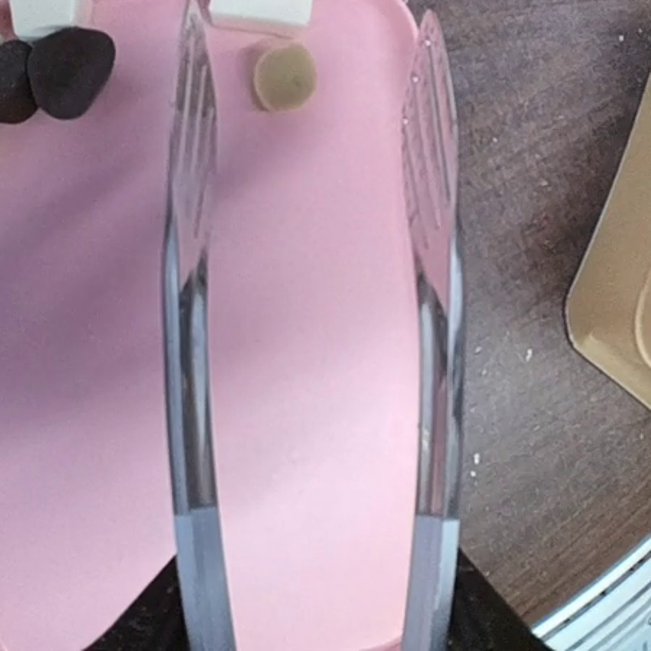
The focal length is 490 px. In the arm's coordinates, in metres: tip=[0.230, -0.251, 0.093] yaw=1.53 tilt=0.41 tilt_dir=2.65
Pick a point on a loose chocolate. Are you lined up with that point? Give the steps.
Loose chocolate: pixel (70, 67)
Where the gripper would land: (275, 446)
Gap right in the image ≈ -0.073 m
Gap up in the image ≈ 0.135 m
Image right, in the arm's axes = (cos(yaw), sin(yaw)) = (cos(1.53), sin(1.53)) = (0.041, 0.999)
Image up, in the arm's axes = (-sin(yaw), cos(yaw)) = (-0.999, 0.041)
Move = gap right · image right + gap up · image up = -0.073 · (0.041, 0.999) + 0.135 · (-0.999, 0.041) = (-0.138, -0.067) m
Target = tip + move = (0.230, -0.251) + (-0.138, -0.067) = (0.092, -0.318) m
Distance to move = √((-0.138)² + (-0.067)²) = 0.153 m
Lined up (within 0.02 m)? 0.153 ≥ 0.02, so no
